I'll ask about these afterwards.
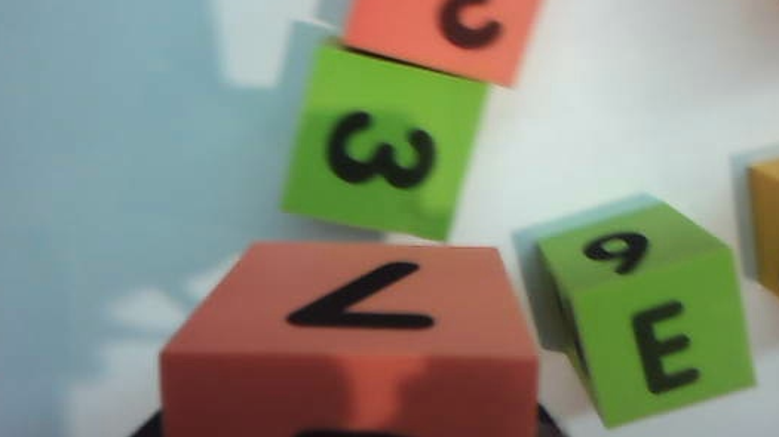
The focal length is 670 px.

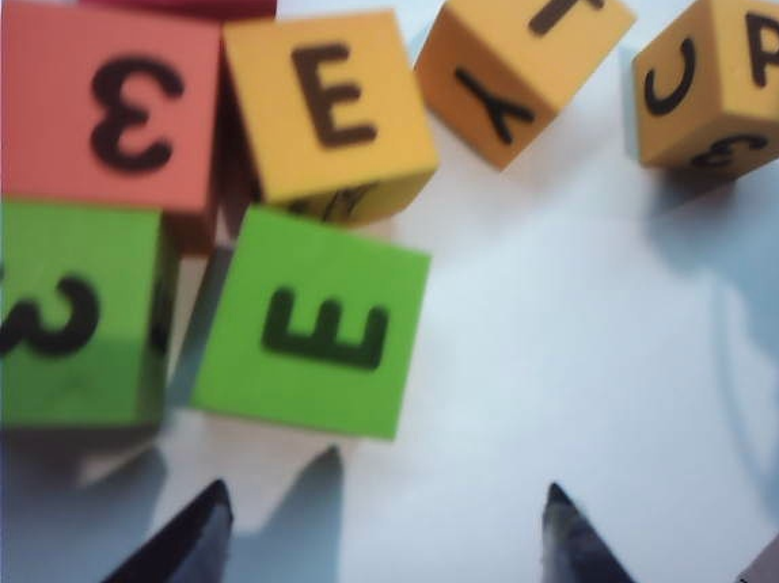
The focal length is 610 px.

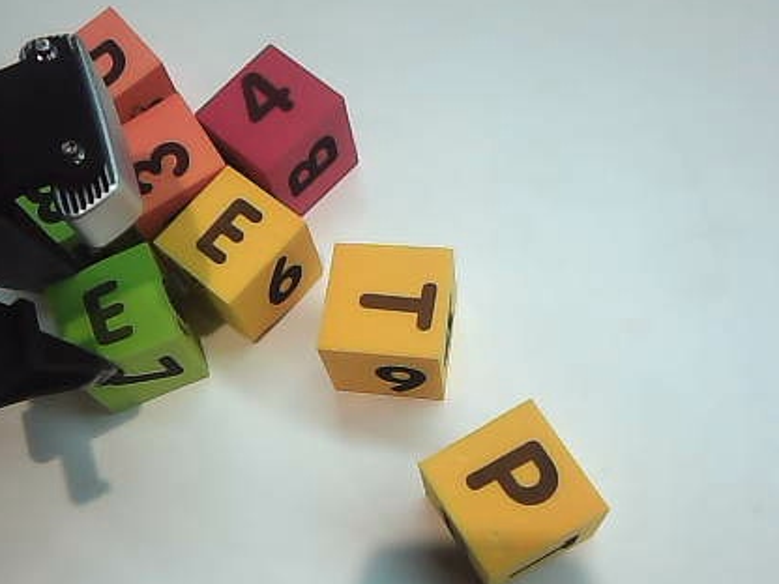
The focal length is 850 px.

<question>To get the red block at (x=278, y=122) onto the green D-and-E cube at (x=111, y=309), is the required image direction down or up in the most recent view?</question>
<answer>down</answer>
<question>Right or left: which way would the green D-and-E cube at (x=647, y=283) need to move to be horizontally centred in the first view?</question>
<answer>left</answer>
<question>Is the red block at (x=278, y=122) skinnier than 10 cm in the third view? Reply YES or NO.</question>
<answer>YES</answer>
